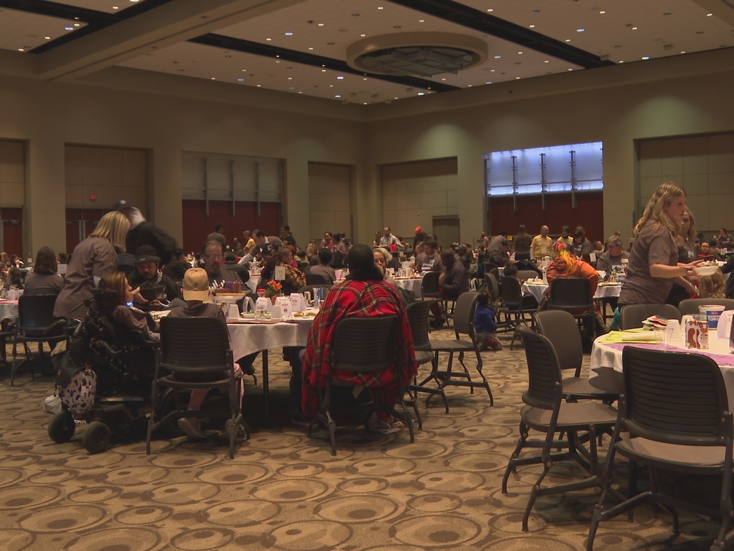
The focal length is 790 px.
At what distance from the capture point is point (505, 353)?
9118 mm

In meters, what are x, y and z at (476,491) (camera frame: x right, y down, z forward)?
(0.58, 1.14, 4.17)

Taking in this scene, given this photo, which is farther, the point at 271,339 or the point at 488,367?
the point at 488,367

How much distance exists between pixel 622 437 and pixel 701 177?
17.9 meters

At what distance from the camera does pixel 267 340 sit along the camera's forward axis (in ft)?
18.1

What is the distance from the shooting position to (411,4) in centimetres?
1462

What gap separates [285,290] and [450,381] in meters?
2.43

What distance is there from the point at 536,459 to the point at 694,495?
0.79 meters

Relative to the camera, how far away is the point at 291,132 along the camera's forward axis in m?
23.6

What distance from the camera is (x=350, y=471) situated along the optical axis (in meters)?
4.61

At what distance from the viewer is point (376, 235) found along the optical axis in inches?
905

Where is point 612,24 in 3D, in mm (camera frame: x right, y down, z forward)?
(4998, -5112, 16019)

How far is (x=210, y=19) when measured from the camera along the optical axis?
13541 mm

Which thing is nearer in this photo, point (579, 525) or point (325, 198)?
point (579, 525)

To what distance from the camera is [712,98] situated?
19.2 m

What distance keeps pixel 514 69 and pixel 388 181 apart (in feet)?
22.4

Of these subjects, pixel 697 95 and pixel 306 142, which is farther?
pixel 306 142

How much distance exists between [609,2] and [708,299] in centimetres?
1098

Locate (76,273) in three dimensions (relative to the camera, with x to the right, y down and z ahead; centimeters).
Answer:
(-261, -2, 702)

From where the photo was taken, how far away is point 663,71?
19554 millimetres

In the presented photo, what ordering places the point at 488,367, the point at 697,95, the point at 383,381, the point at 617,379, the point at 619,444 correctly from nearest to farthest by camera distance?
the point at 619,444
the point at 617,379
the point at 383,381
the point at 488,367
the point at 697,95

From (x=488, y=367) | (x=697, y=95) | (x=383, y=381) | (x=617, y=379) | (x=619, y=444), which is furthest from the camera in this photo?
(x=697, y=95)

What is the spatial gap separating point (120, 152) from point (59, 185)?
205cm
